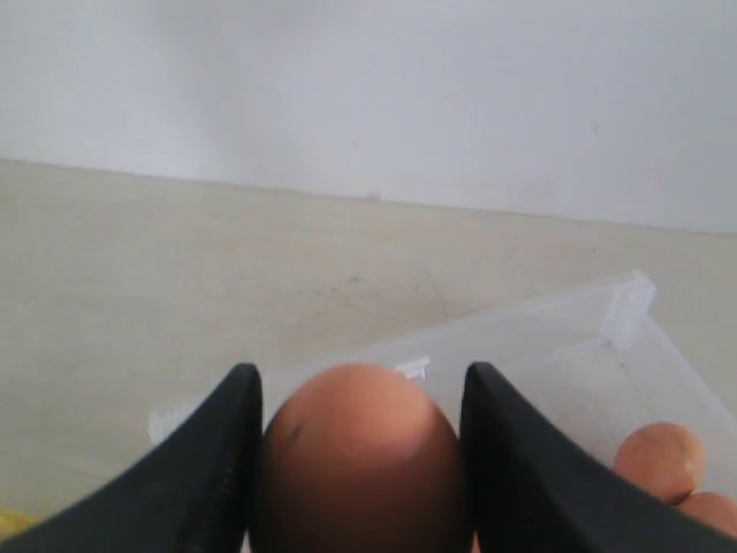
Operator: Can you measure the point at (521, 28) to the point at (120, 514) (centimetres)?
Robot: 45.2 centimetres
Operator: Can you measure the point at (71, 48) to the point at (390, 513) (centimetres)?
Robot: 63.9 centimetres
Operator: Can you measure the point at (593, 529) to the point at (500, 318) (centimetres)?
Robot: 34.5 centimetres
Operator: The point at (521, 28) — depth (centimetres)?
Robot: 44.3 centimetres
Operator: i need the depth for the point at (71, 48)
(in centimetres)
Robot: 59.1 centimetres
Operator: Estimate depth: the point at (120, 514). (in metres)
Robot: 0.069 metres
